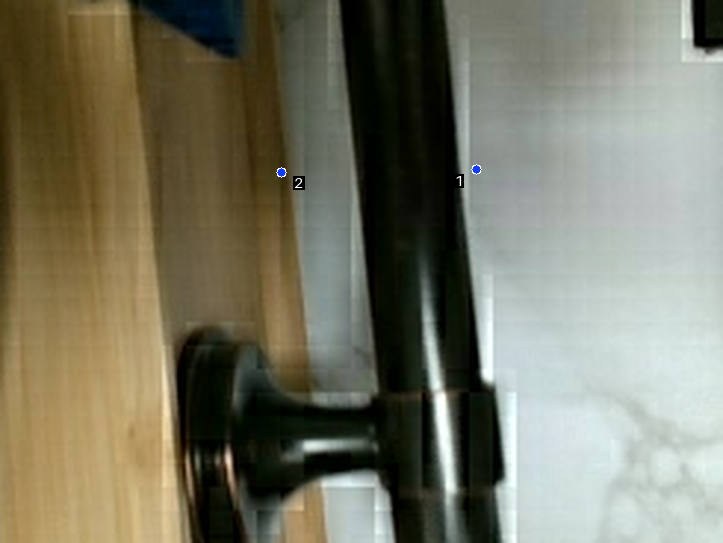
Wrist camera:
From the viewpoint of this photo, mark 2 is 26.8 cm away.
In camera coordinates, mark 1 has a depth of 27.2 cm.
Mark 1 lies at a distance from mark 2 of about 5.7 cm.
